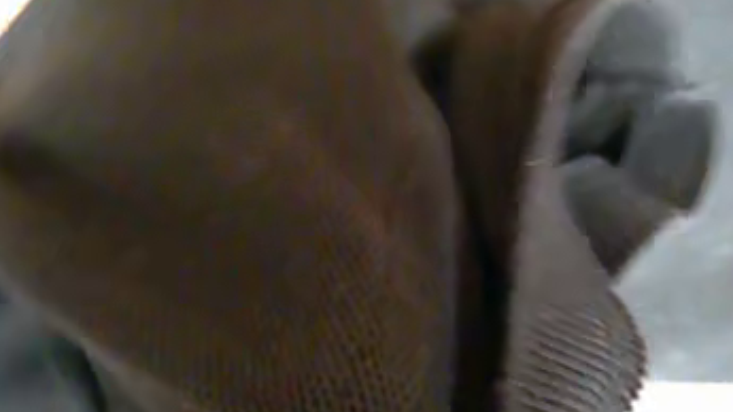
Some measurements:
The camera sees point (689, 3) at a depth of 20.7 cm.
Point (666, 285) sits 24.1 cm from the camera.
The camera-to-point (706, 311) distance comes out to 24.5 cm.
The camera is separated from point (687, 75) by 21.1 cm.
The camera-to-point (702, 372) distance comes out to 25.6 cm.
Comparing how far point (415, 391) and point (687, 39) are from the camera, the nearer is point (415, 391).
